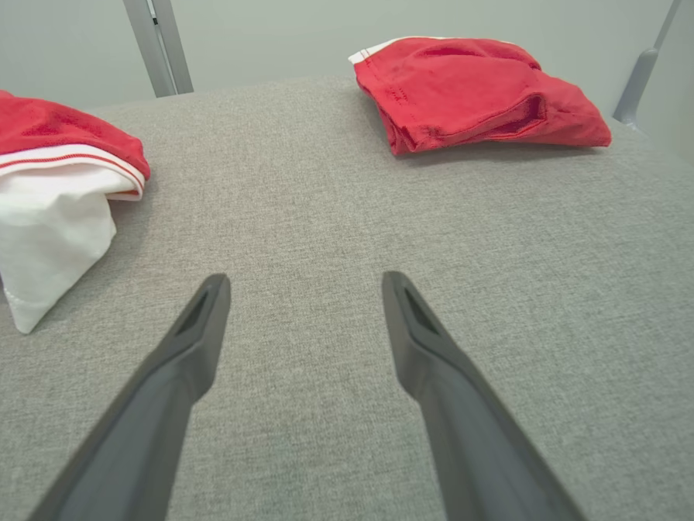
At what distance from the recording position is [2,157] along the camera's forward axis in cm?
16.2

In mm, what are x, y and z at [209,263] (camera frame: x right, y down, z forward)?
(-75, 2, 201)

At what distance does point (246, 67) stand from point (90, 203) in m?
0.622

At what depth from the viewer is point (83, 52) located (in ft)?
1.954

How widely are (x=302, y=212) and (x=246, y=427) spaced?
127 millimetres

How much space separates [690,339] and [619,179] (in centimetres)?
12.3

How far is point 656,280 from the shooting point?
212 millimetres

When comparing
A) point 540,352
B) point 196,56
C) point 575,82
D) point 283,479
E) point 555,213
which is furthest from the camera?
point 575,82

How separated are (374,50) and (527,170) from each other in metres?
0.170

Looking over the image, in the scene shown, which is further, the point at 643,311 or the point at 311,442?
the point at 643,311

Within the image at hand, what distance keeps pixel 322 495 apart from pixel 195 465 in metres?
0.049

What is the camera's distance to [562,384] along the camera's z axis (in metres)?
0.171

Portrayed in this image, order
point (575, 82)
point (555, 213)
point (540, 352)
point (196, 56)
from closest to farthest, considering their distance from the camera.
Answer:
point (540, 352)
point (555, 213)
point (196, 56)
point (575, 82)

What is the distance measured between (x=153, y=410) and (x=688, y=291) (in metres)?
0.248

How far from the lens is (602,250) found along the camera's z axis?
223 mm

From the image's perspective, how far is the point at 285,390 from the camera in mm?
160

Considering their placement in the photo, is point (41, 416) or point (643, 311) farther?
point (643, 311)

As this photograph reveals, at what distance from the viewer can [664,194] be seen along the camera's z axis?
0.263 m

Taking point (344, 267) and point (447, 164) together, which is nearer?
point (344, 267)

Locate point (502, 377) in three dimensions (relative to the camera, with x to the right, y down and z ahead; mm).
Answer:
(64, 49, 171)

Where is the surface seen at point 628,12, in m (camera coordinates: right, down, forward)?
(0.558, -0.494, 0.806)

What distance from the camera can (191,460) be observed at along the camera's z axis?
0.463 feet

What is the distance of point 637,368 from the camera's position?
0.586 feet
